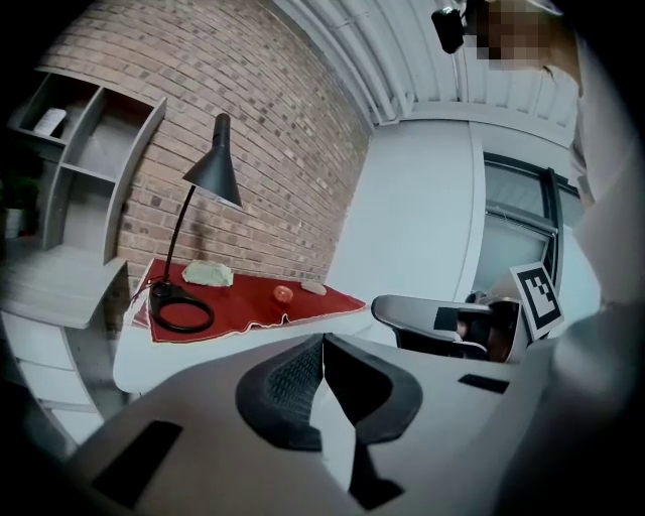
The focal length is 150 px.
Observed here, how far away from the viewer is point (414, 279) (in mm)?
1001

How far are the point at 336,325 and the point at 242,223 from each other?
2.178ft

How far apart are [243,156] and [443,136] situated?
5.700 feet

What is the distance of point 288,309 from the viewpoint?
53.0 centimetres

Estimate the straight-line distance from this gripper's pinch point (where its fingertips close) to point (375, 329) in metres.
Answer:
1.100

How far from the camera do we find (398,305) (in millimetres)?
131

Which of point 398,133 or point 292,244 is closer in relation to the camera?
point 292,244

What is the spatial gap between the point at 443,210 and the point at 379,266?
2.217 ft

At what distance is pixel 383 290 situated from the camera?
110.9 centimetres

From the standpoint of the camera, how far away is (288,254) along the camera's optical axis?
40.00 inches

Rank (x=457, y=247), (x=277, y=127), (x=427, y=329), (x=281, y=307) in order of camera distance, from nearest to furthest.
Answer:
(x=427, y=329) < (x=281, y=307) < (x=277, y=127) < (x=457, y=247)

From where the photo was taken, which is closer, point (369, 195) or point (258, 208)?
point (258, 208)

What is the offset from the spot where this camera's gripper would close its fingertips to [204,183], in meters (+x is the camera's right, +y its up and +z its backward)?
(-0.229, 0.194, -0.120)

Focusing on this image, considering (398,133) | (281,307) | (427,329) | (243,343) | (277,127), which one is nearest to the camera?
(427,329)

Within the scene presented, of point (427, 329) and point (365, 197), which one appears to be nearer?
point (427, 329)

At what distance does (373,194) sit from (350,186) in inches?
8.91

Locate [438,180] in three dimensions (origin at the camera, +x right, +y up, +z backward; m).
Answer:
(0.965, 0.641, -0.998)

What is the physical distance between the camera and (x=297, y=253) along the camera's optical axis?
1082 mm

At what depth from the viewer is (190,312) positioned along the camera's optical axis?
0.284m

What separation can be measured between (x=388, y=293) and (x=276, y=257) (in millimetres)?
846

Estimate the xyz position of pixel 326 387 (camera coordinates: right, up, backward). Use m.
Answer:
(0.027, -0.797, -0.778)

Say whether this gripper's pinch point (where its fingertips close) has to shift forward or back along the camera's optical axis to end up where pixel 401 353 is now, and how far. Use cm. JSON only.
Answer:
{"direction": "back", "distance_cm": 3.8}

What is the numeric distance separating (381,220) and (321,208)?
0.515 metres

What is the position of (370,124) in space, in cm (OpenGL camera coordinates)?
(55.0, 151.8, -135.6)

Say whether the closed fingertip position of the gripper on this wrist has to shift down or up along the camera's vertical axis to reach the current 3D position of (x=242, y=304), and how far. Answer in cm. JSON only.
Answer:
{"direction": "down", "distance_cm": 8.9}

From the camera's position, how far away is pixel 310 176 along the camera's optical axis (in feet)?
3.210

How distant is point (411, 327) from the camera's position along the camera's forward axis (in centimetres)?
11.4
